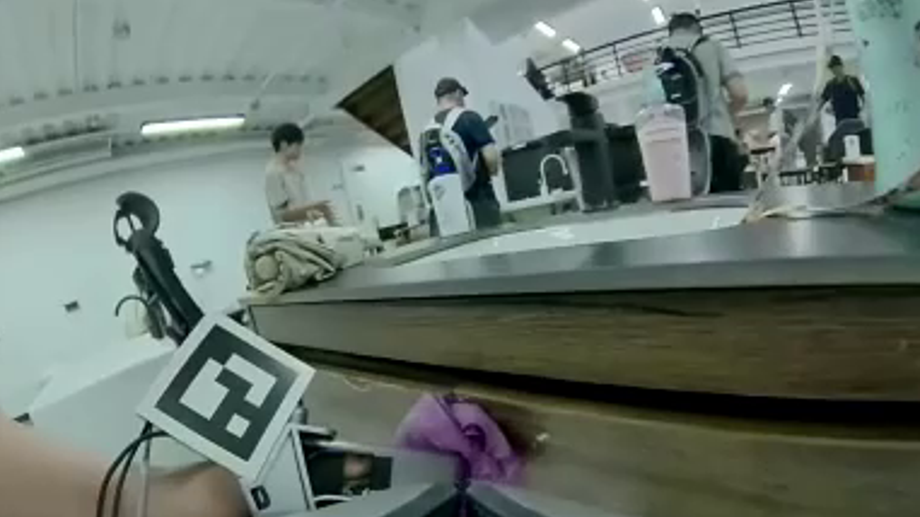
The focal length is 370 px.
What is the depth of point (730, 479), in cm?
16.1
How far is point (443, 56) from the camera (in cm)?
306.2
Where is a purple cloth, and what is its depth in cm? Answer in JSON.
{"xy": [450, 423], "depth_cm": 23.6}
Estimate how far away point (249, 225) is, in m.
4.762
